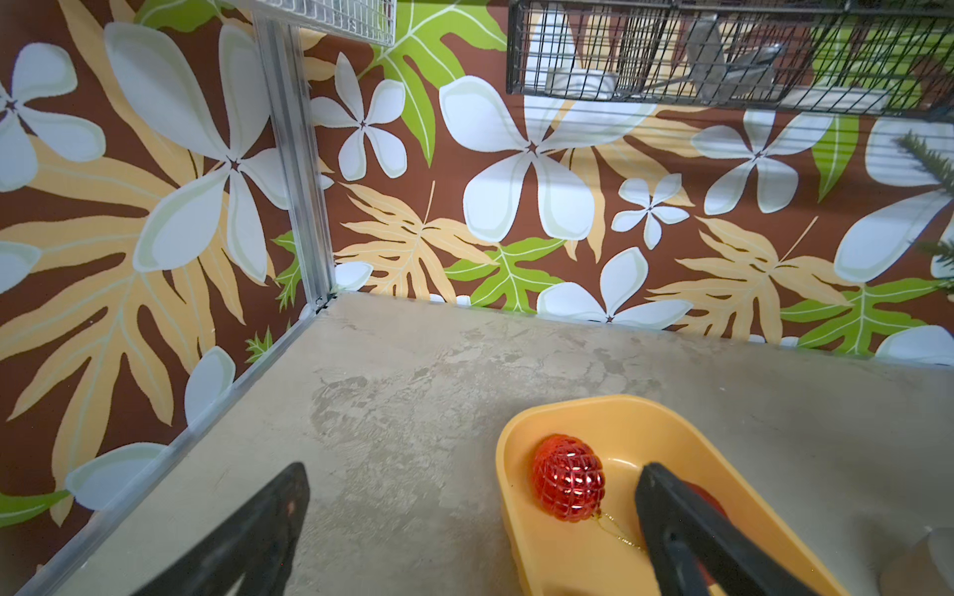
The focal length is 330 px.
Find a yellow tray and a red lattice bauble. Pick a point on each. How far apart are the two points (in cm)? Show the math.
Yellow tray: at (571, 559), depth ≈ 23.8 cm
Red lattice bauble: at (568, 481), depth ≈ 24.3 cm
Difference across the image ≈ 5.1 cm
Depth difference = 24.3 - 23.8 = 0.5 cm
Straight-line distance = sqrt(difference across the image^2 + depth difference^2) = sqrt(5.1^2 + 0.5^2) = 5.1 cm
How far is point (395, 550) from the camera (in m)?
0.24
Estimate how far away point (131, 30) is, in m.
0.27
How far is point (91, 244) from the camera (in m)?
0.26
